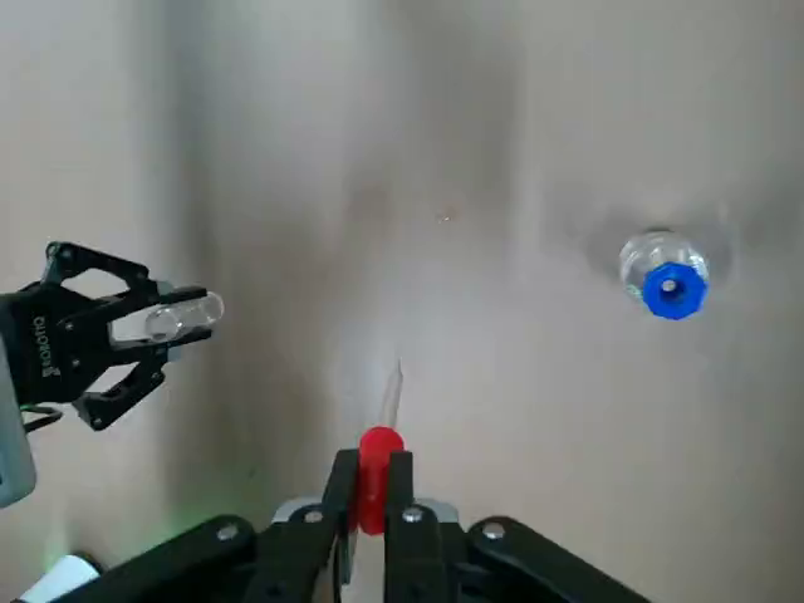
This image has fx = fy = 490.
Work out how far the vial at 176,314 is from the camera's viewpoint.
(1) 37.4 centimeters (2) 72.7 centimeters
1
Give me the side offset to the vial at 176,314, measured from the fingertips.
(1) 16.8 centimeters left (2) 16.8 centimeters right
1
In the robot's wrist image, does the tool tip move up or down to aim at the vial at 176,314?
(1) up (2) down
1
